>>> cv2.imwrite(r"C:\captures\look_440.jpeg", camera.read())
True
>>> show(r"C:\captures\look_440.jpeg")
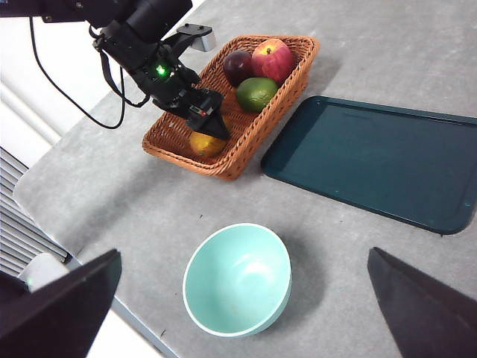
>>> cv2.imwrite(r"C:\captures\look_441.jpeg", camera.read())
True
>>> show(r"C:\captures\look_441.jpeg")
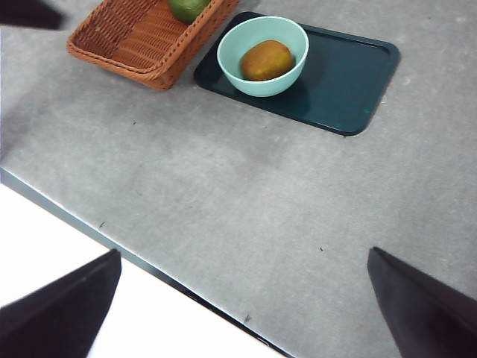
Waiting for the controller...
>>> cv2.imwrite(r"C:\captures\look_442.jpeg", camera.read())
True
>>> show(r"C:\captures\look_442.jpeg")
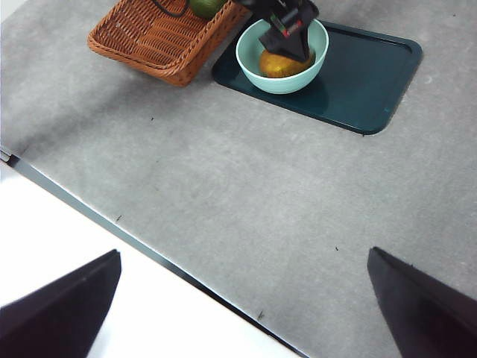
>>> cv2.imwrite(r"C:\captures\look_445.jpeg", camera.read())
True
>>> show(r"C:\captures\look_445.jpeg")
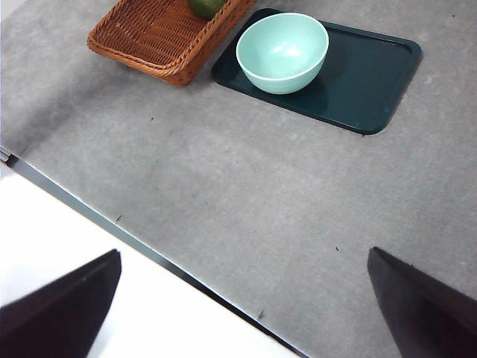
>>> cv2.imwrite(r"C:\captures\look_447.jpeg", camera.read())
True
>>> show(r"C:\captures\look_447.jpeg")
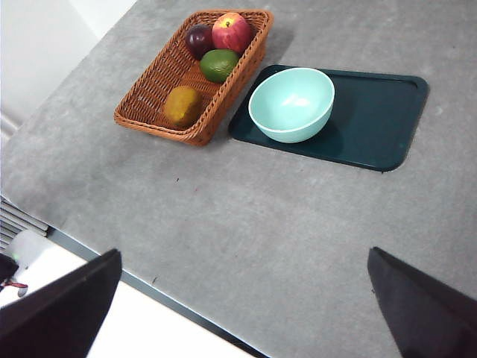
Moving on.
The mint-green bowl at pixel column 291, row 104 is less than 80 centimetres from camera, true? Yes.
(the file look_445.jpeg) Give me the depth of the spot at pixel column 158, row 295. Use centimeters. 38.5 centimetres.
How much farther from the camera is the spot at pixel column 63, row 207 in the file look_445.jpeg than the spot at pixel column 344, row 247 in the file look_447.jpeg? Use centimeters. 7.3 centimetres.
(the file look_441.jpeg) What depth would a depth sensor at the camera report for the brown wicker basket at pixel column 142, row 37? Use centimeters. 57.0 centimetres.
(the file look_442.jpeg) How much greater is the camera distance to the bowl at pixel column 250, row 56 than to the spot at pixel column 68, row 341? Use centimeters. 37.1 centimetres.
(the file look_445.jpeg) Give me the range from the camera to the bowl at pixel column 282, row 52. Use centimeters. 49.3 centimetres.
